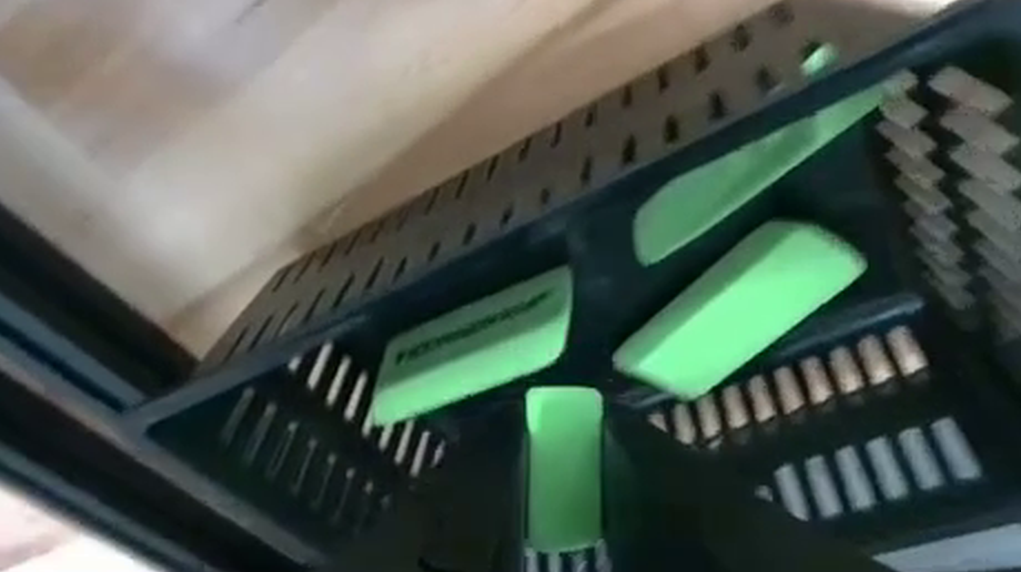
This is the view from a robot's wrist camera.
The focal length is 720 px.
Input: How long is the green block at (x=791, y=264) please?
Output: Roughly 5.3cm
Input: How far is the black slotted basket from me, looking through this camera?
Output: Roughly 15.6cm
